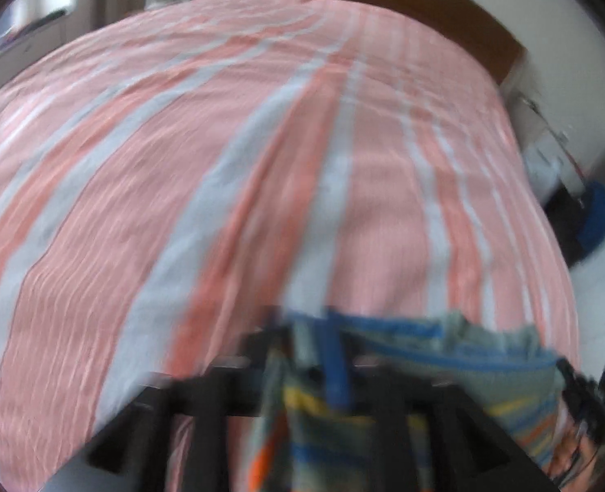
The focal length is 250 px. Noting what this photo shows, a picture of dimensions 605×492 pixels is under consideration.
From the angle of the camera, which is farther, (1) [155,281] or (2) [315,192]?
(2) [315,192]

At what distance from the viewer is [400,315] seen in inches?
5.98

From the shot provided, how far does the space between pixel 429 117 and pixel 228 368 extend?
0.517 meters

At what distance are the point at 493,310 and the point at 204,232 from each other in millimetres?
258

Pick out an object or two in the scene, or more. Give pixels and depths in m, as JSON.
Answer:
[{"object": "striped bedsheet", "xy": [219, 183], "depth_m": 0.152}]

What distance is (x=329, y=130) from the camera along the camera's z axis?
230 mm

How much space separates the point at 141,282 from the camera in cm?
10.8

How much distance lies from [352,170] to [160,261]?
0.542 feet

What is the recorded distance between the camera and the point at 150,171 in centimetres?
14.1

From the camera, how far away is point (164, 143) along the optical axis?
0.157m

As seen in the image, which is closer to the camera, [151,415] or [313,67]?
[151,415]

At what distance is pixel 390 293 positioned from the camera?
6.21 inches

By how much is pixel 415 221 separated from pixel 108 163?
0.251m

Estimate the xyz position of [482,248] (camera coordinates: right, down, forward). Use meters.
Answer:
(0.199, 0.002, 0.227)

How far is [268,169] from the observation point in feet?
0.563

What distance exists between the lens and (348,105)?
285mm

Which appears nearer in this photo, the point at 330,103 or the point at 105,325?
the point at 105,325

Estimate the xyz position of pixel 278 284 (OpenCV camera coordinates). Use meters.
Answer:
(-0.013, 0.021, 0.135)
